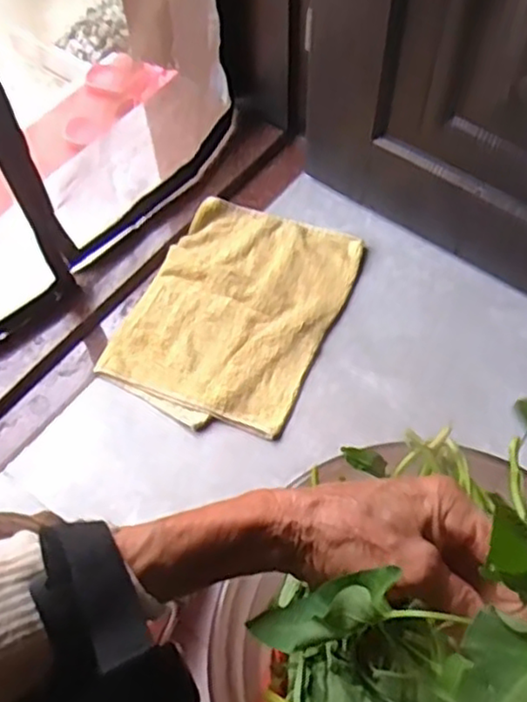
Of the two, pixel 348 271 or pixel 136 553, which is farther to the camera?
pixel 348 271

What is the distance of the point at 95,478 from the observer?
2.626 ft

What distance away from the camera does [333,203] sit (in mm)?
1021

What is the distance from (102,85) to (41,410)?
2.513 feet

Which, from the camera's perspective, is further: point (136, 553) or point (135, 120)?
point (135, 120)

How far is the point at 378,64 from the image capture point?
815mm

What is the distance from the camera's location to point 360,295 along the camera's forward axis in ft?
3.073

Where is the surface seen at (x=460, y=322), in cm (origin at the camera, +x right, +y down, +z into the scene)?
(26.4, -3.8, 92.7)

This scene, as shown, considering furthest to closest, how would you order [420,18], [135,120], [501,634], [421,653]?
[135,120] > [420,18] > [421,653] > [501,634]

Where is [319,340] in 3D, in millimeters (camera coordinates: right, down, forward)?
(72, -14, 897)

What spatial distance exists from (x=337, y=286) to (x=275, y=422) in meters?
0.218

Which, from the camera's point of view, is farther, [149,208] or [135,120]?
[135,120]

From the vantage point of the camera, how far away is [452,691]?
547mm

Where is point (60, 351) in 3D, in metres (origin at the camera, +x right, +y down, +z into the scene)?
(-0.263, 0.001, 0.898)

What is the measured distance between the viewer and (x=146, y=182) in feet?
3.508

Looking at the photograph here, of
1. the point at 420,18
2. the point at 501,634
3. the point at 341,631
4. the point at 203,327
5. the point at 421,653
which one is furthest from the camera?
the point at 203,327

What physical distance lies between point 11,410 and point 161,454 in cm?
20.5

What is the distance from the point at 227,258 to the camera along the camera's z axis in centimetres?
96.6

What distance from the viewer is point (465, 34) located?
732 millimetres

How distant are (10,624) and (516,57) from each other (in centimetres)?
70.2

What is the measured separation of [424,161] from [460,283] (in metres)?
0.185

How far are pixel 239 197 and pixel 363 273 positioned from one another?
0.747 feet

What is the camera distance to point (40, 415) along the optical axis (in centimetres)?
87.3
